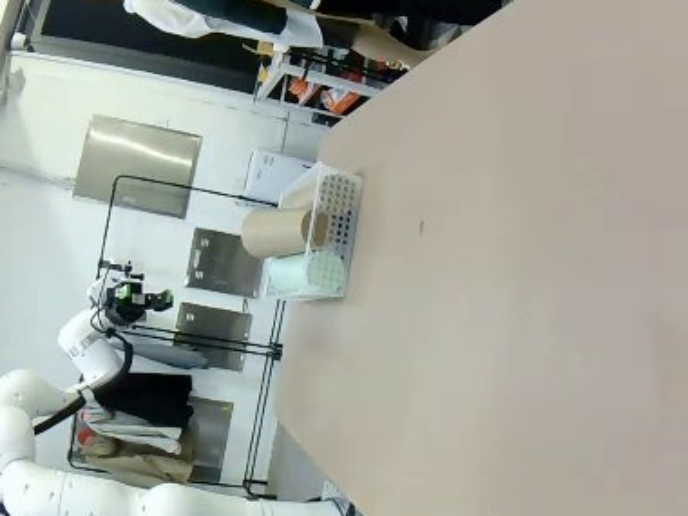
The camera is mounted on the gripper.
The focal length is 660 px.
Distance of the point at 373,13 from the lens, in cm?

224.1 cm

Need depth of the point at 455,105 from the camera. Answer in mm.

752 mm

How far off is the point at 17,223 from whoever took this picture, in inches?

156.1 in

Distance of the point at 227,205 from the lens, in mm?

4373 mm

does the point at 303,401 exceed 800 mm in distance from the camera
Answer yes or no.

Yes

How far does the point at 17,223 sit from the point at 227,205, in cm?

141.8 cm

